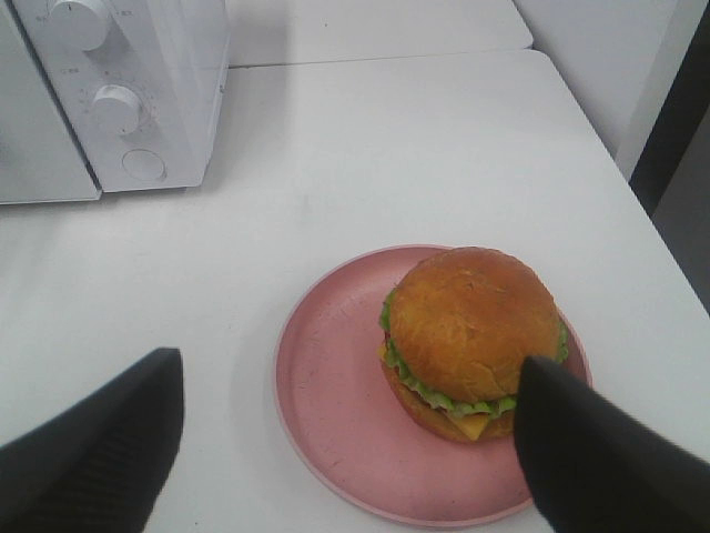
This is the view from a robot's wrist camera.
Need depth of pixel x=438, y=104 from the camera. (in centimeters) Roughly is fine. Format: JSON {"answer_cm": 63}
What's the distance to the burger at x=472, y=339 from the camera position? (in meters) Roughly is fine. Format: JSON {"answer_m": 0.31}
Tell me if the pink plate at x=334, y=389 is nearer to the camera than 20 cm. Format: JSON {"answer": false}
